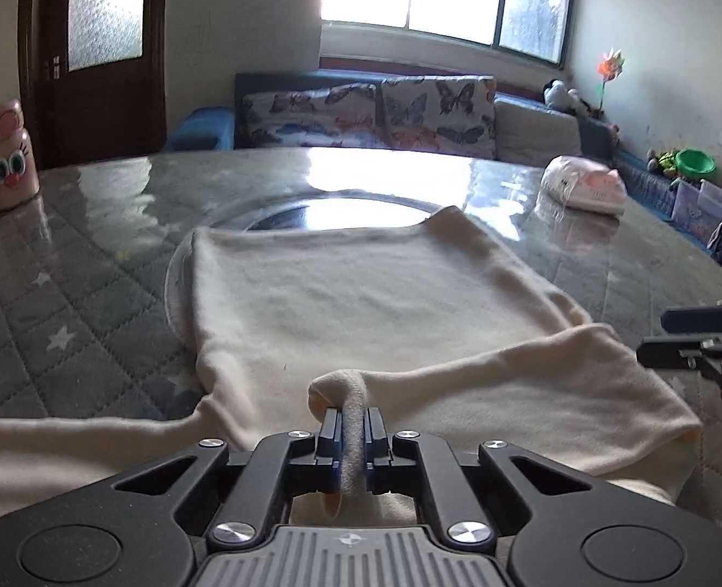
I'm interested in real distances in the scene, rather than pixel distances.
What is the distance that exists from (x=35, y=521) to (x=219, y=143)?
51.36 inches

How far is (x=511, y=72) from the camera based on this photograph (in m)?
2.55

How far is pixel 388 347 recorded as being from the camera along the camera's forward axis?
242 mm

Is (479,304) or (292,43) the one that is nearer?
(479,304)

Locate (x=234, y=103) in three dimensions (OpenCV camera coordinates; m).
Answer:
(-0.585, -0.903, 1.689)

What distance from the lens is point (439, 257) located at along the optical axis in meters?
0.35

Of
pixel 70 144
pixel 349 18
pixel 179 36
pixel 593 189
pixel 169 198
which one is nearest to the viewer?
pixel 169 198

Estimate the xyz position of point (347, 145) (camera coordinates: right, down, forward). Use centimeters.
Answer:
(-5.4, -62.6, 163.1)

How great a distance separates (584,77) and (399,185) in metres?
3.02

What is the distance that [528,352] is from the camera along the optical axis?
8.84 inches

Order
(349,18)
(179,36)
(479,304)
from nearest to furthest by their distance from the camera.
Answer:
(479,304) < (179,36) < (349,18)

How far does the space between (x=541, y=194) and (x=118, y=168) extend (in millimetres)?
638

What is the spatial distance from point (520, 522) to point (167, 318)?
0.24 metres

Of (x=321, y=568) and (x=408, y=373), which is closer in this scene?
(x=321, y=568)

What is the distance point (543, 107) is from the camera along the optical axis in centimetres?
204.1

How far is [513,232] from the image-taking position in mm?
415

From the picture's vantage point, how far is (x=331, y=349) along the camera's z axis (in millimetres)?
236

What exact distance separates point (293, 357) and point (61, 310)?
185 millimetres

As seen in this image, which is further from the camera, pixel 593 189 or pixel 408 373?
pixel 593 189

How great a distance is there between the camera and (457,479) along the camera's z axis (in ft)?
0.26

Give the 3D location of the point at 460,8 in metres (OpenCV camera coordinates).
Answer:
(0.723, -2.080, 2.339)

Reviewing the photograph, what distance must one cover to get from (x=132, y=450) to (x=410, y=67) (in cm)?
251.3

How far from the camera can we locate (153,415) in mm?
180
